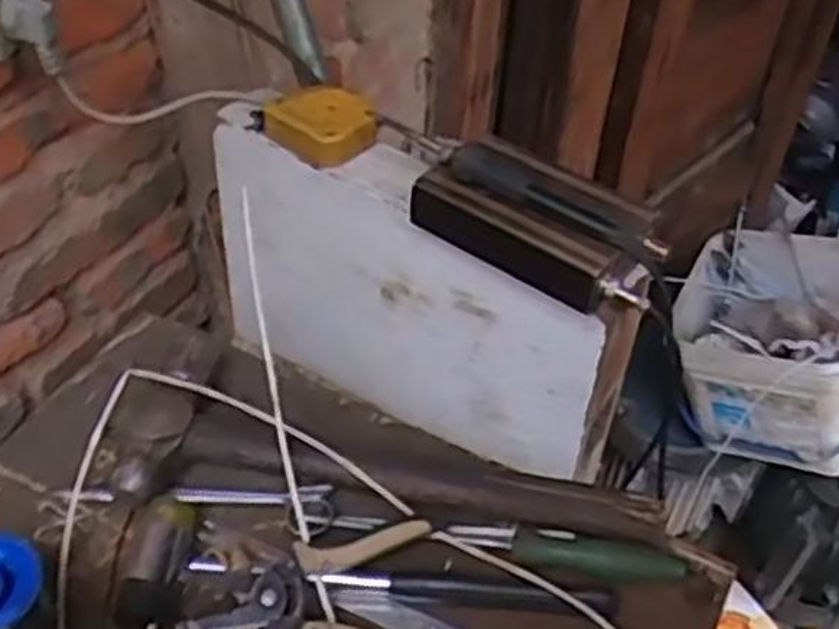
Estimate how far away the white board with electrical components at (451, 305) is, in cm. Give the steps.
Endpoints: (215, 180), (624, 375)
True size ~ 35.7 cm
Size in the image = sqrt((624 - 215)**2 + (375 - 180)**2) = 453 px
Focal length ~ 960 px
Depth = focal length * true size / size in the image = 960 * 35.7 / 453 = 75.7 cm
